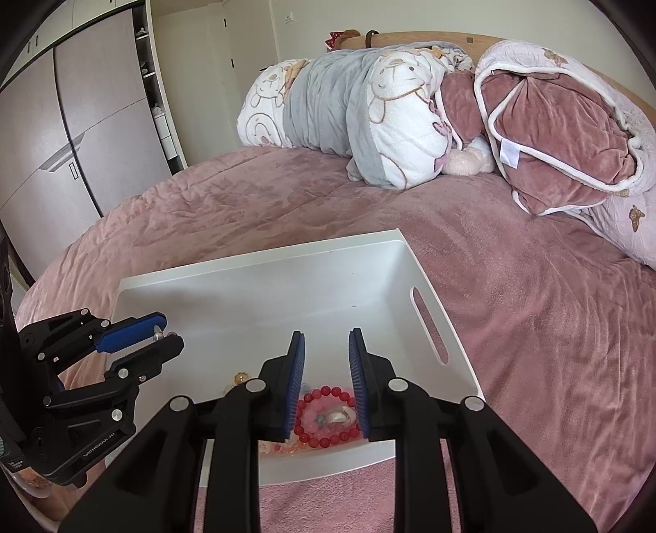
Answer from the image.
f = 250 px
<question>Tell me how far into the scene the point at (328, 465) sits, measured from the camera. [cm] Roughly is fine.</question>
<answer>12 cm.</answer>
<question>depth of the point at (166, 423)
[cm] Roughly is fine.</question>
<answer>5 cm.</answer>
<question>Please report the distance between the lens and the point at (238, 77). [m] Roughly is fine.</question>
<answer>1.91 m.</answer>
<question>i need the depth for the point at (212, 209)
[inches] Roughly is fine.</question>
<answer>24 in.</answer>
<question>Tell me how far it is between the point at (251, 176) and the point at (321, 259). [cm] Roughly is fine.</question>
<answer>66 cm.</answer>
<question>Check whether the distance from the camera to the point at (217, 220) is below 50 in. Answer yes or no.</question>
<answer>Yes.</answer>
